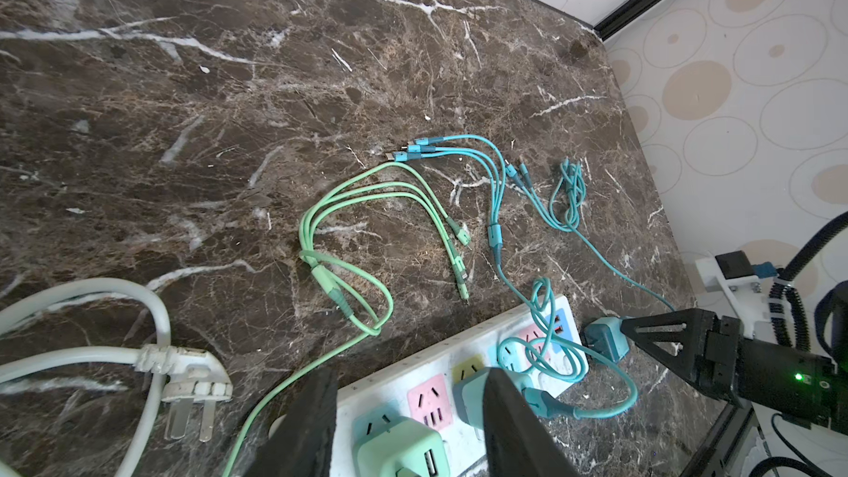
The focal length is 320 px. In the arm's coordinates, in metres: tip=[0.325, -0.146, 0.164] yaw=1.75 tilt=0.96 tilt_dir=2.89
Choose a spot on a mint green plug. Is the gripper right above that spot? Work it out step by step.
Mint green plug: pixel (402, 457)
Spot straight below the gripper: (295, 360)
Gap right in the image ≈ 0.044 m
Gap up in the image ≈ -0.042 m
Image right, in the arm's axes = (cos(yaw), sin(yaw)) = (cos(1.75), sin(1.75)) = (-0.178, 0.984)
Image up, in the arm's axes = (-sin(yaw), cos(yaw)) = (-0.984, -0.178)
Move = gap right × image right + gap up × image up = 0.044 × (-0.178, 0.984) + (-0.042) × (-0.984, -0.178) = (0.033, 0.051) m
Target = tip + move = (0.325, -0.146) + (0.033, 0.051) = (0.358, -0.095) m
Distance to move = √(0.033² + 0.051²) = 0.061 m
Lined up (within 0.02 m)? 0.061 ≥ 0.02, so no
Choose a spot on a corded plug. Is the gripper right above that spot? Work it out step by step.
Corded plug: pixel (197, 382)
Spot straight below the gripper: (295, 360)
Gap right in the image ≈ -0.055 m
Gap up in the image ≈ -0.007 m
Image right, in the arm's axes = (cos(yaw), sin(yaw)) = (cos(1.75), sin(1.75)) = (-0.178, 0.984)
Image up, in the arm's axes = (-sin(yaw), cos(yaw)) = (-0.984, -0.178)
Move = gap right × image right + gap up × image up = -0.055 × (-0.178, 0.984) + (-0.007) × (-0.984, -0.178) = (0.017, -0.053) m
Target = tip + move = (0.325, -0.146) + (0.017, -0.053) = (0.342, -0.199) m
Distance to move = √(0.017² + (-0.053)²) = 0.056 m
Lined up (within 0.02 m)? 0.056 ≥ 0.02, so no
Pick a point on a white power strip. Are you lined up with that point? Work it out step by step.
White power strip: pixel (383, 394)
Spot straight below the gripper: (295, 360)
Gap right in the image ≈ 0.054 m
Gap up in the image ≈ -0.020 m
Image right, in the arm's axes = (cos(yaw), sin(yaw)) = (cos(1.75), sin(1.75)) = (-0.178, 0.984)
Image up, in the arm's axes = (-sin(yaw), cos(yaw)) = (-0.984, -0.178)
Move = gap right × image right + gap up × image up = 0.054 × (-0.178, 0.984) + (-0.020) × (-0.984, -0.178) = (0.010, 0.057) m
Target = tip + move = (0.325, -0.146) + (0.010, 0.057) = (0.335, -0.089) m
Distance to move = √(0.010² + 0.057²) = 0.058 m
Lined up (within 0.02 m)? 0.058 ≥ 0.02, so no
